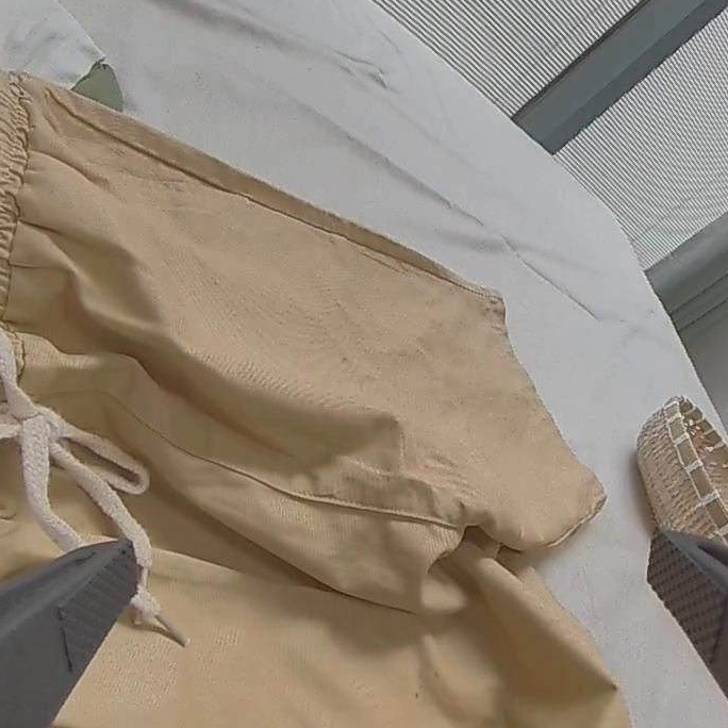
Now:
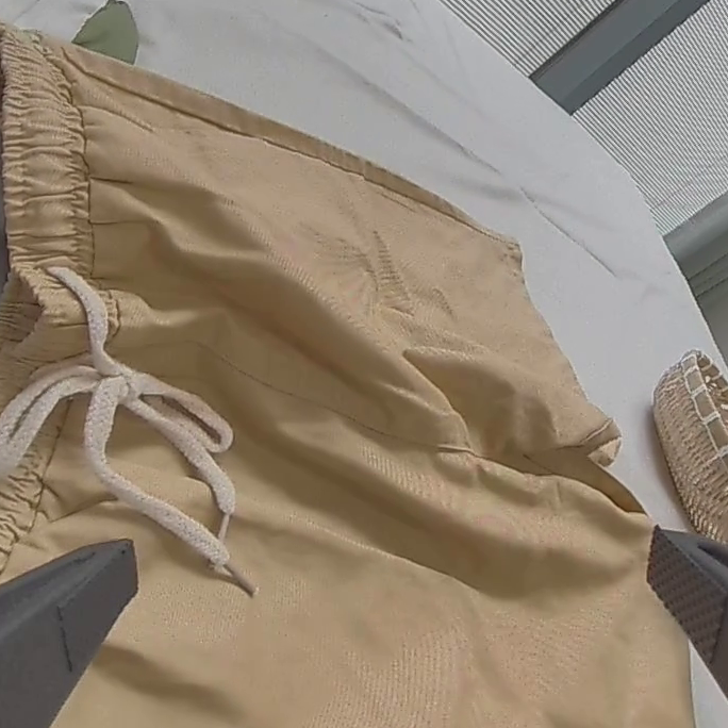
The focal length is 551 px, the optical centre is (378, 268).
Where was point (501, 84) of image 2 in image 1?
[485, 130]
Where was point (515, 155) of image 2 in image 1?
[497, 203]
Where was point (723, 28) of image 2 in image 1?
[702, 66]
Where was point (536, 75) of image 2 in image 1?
[519, 115]
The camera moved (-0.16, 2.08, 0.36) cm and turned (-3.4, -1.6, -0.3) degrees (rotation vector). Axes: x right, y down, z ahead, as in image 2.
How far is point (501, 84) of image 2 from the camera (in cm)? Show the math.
Same point in image 1: (485, 130)
Lens distortion: too large to triangulate
Depth by eye: about 97.3 cm
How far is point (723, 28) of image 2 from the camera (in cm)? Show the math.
Same point in image 1: (702, 66)
Lens distortion: too large to triangulate
Depth by eye: about 122.7 cm
